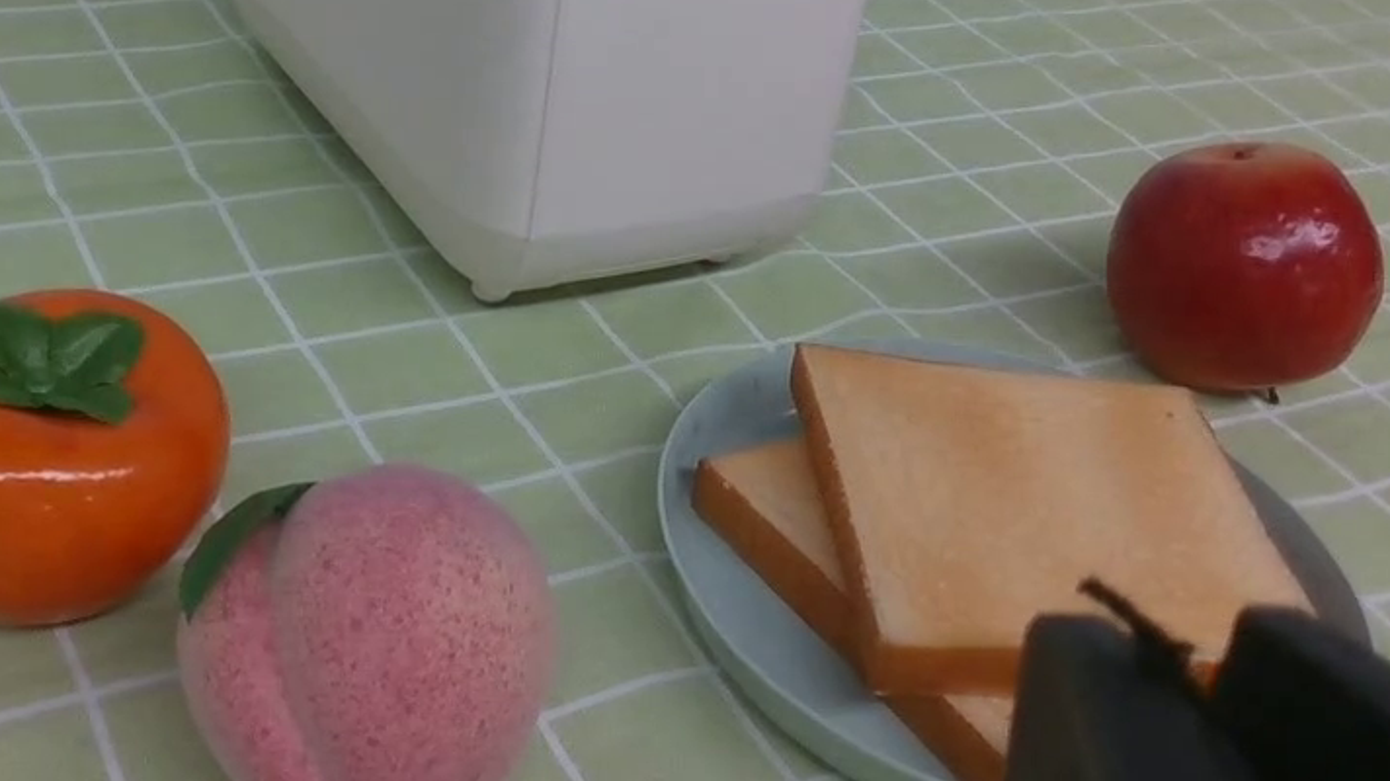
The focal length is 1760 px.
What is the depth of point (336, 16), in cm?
57.0
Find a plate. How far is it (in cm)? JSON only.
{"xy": [772, 657], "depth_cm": 42.2}
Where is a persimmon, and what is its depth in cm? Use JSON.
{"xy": [43, 412], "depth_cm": 38.3}
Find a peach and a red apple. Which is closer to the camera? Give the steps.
Peach: pixel (366, 588), depth ≈ 34.1 cm
Red apple: pixel (1240, 243), depth ≈ 52.3 cm
Compare the depths: 34.1 < 52.3
Closer to the camera: peach
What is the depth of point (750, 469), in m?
0.463
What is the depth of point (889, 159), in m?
0.678
